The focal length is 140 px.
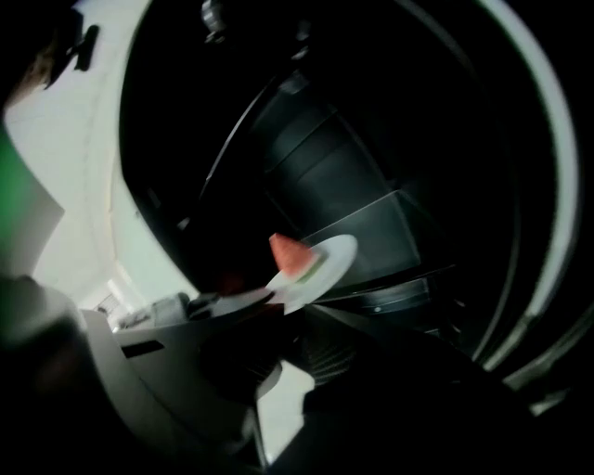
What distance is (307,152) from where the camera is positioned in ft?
0.966

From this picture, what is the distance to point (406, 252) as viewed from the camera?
12.48 inches

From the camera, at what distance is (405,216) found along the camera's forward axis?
283 mm

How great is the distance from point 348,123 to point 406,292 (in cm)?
54.8

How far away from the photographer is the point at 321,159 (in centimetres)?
29.3

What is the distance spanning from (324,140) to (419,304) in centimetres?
58.2

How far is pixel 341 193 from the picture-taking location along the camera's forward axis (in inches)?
12.48

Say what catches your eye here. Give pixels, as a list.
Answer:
- plate (325, 264)

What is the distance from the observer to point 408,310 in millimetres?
372

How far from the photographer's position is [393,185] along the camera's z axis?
26.0 centimetres

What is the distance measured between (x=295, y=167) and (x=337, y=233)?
201mm

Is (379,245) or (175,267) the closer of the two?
(175,267)

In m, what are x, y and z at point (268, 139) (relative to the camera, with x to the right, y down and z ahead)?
(-0.068, -0.240, 0.304)

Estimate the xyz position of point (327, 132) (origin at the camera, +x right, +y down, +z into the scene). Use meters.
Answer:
(0.066, -0.224, 0.257)

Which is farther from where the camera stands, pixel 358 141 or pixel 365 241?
pixel 365 241

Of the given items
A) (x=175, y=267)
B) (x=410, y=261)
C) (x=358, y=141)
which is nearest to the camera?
(x=175, y=267)

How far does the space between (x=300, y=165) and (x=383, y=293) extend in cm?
50.4

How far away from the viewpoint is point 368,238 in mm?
343
